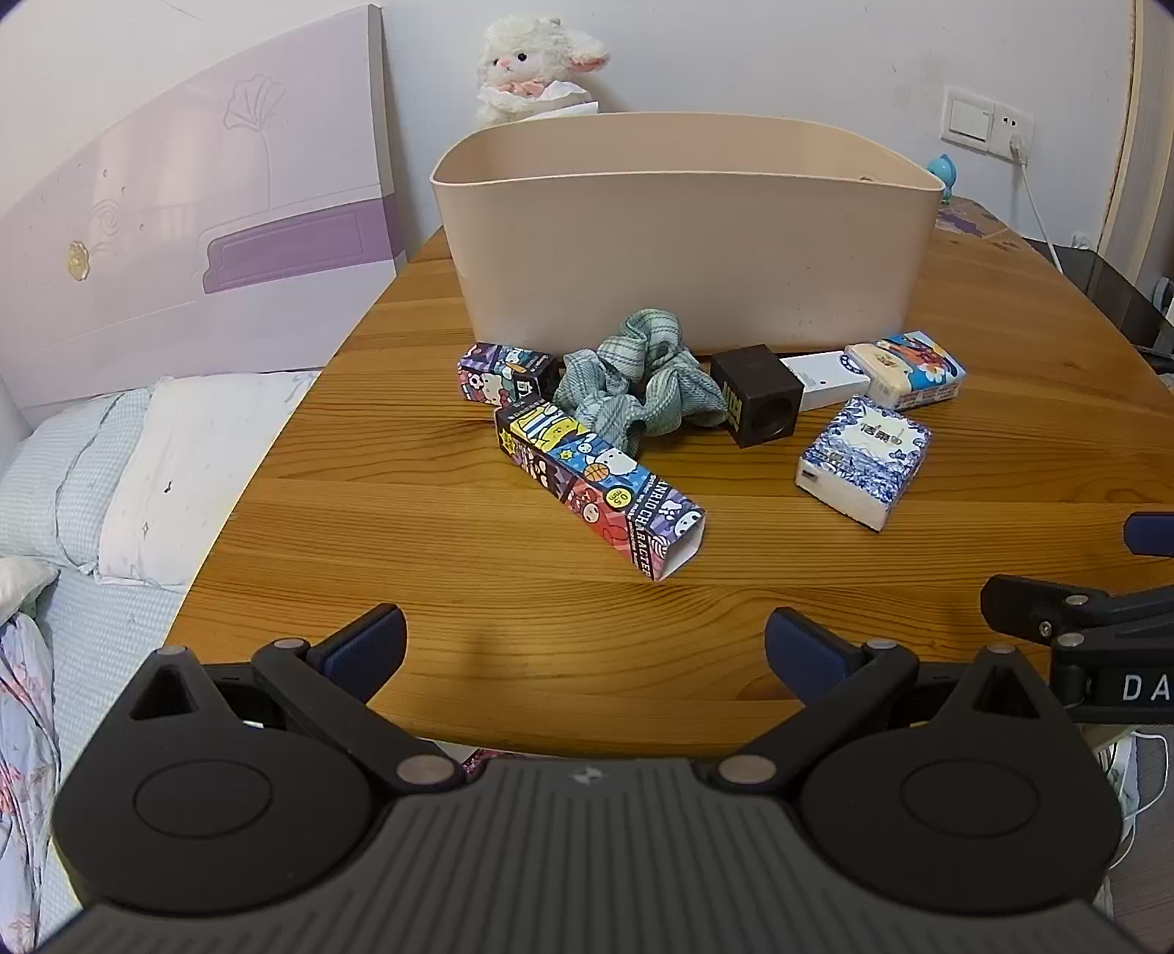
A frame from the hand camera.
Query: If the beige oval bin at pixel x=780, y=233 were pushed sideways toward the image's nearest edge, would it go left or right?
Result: Right.
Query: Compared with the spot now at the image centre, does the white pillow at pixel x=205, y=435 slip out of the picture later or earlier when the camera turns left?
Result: Later.
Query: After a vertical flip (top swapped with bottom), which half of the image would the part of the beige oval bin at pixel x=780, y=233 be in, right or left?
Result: Right.
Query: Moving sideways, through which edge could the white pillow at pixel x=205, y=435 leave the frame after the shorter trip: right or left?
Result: Left.
